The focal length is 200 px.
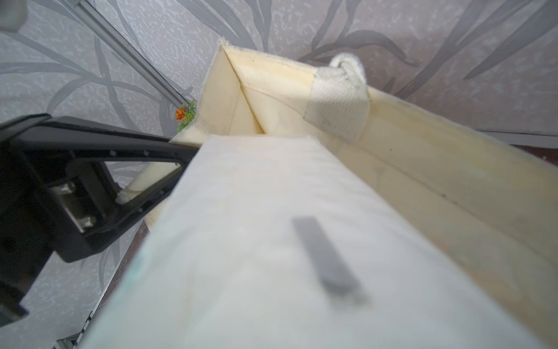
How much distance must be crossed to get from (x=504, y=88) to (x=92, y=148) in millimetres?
475

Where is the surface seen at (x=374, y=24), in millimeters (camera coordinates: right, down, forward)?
(145, -199, 276)

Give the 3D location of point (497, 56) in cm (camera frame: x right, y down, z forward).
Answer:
(29.3, -14.4, 25.4)

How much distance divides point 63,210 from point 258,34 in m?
0.38

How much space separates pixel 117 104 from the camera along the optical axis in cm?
55.0

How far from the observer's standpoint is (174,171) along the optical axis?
0.13m

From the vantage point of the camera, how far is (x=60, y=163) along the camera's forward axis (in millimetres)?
93

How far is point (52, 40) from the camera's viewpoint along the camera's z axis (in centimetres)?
43.2

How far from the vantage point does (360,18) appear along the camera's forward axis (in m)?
0.28

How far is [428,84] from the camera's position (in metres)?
0.32

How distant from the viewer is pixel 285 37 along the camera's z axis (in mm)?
345

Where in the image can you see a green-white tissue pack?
(271,242)

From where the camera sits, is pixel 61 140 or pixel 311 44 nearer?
pixel 61 140

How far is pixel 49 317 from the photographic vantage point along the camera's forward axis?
0.52 meters

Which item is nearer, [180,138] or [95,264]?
[180,138]

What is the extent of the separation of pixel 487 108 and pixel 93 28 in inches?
32.32

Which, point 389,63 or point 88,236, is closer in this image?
point 88,236

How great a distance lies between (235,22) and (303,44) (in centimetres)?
13.0
